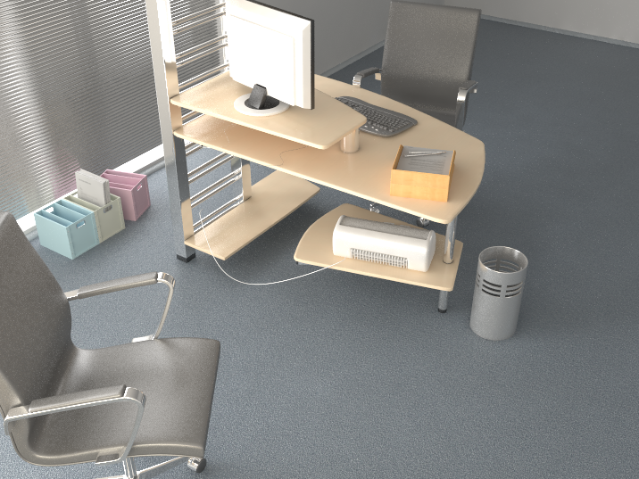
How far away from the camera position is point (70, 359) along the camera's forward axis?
8.69ft

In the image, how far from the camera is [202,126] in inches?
145

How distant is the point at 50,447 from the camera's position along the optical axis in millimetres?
2338

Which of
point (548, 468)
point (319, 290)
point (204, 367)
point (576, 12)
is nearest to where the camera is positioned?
point (204, 367)

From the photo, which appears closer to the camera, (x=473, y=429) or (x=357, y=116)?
(x=473, y=429)

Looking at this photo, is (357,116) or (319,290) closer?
(357,116)

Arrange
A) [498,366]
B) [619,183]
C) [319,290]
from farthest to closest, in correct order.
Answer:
[619,183]
[319,290]
[498,366]

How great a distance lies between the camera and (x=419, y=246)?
134 inches

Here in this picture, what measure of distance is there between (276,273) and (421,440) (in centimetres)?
126

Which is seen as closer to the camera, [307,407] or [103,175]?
[307,407]

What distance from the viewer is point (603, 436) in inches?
119

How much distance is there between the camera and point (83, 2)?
13.6ft

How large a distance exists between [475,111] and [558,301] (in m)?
2.20

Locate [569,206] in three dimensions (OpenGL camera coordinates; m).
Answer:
(1.42, 0.19, -4.50)

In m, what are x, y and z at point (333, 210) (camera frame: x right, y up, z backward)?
(0.07, 0.14, -3.91)

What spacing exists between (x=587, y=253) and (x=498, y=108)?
73.4 inches

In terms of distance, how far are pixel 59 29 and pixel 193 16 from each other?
3.04ft

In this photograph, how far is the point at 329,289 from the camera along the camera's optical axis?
383 cm

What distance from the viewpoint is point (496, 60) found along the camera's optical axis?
21.2 ft

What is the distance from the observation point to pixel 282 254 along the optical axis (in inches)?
161

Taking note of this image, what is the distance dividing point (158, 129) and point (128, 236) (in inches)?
37.1

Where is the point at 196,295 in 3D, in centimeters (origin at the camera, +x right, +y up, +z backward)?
(-59, -27, -379)

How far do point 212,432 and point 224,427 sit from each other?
0.05 meters
